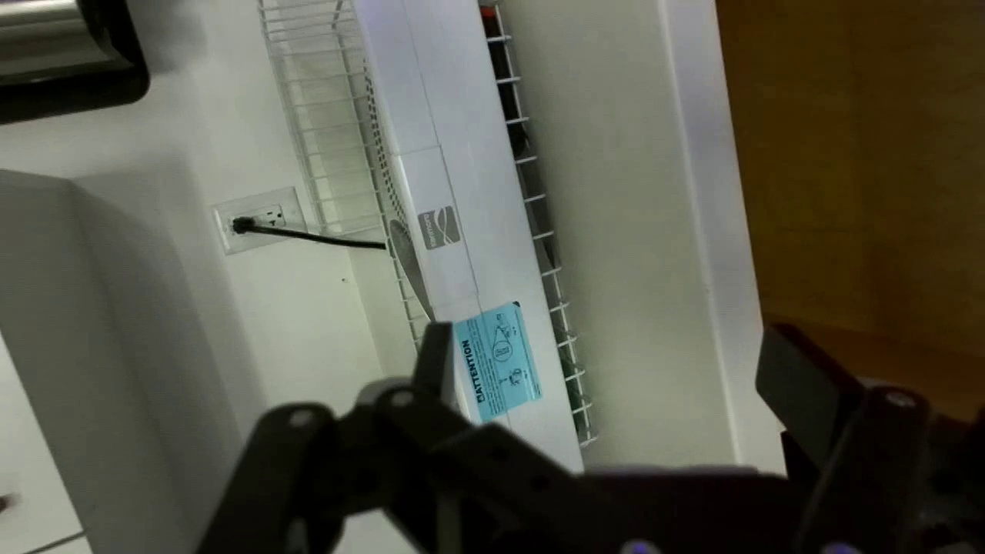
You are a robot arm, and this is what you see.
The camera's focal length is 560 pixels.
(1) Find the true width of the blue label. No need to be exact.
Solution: 6cm
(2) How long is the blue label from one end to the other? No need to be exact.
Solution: 9cm
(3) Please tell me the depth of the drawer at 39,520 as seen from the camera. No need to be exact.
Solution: 51cm
